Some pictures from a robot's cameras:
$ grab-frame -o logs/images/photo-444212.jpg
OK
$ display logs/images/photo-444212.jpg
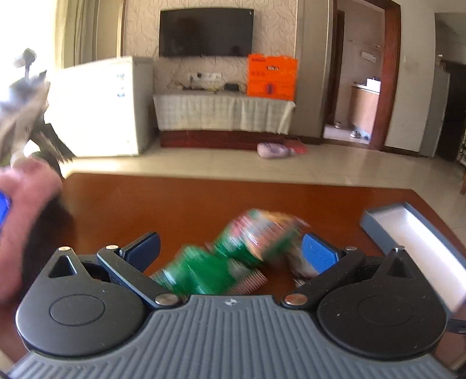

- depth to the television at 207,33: 1.79 m
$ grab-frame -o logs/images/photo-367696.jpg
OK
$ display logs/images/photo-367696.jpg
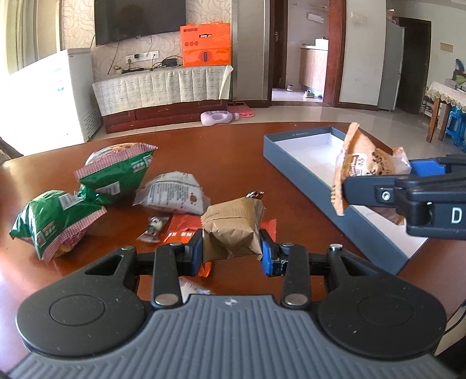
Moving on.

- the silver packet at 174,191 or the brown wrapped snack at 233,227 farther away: The silver packet
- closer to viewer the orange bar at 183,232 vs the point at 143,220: The orange bar at 183,232
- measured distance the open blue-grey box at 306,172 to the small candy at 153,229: 0.21 m
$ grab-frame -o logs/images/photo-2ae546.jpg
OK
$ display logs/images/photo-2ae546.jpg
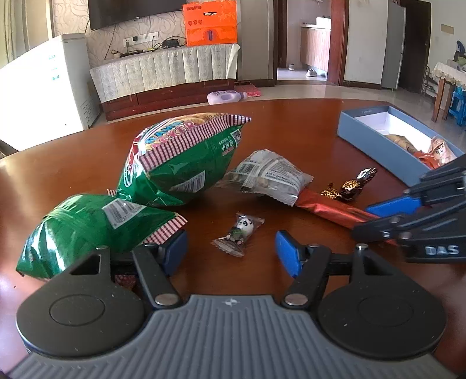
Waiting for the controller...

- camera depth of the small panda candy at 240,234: 0.18 m
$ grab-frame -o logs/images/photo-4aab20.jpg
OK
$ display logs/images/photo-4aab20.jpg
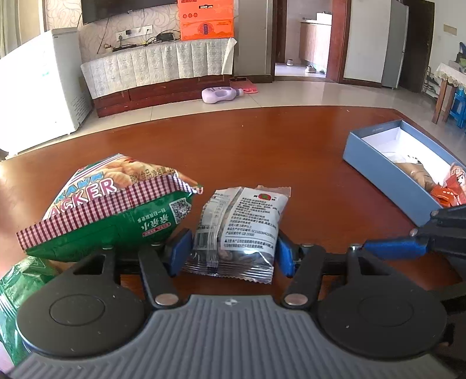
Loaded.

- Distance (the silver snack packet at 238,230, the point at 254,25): 2.24 m
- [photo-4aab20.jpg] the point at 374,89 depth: 2.38 m
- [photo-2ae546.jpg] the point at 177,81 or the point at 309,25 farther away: The point at 309,25
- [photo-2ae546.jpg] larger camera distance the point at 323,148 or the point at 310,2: The point at 310,2
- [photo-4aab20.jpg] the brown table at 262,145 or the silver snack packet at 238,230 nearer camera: The silver snack packet
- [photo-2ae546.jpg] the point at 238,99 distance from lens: 1.74 m
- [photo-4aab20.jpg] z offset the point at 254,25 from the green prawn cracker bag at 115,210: 1.57 m
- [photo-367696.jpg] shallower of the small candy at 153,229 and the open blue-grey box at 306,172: The small candy
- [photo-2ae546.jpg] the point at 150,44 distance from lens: 1.67 m
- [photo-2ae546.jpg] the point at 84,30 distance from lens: 1.34 m
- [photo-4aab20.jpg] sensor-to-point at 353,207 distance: 0.21 m
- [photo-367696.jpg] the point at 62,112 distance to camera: 1.35 m
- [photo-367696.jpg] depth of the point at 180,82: 1.67 m
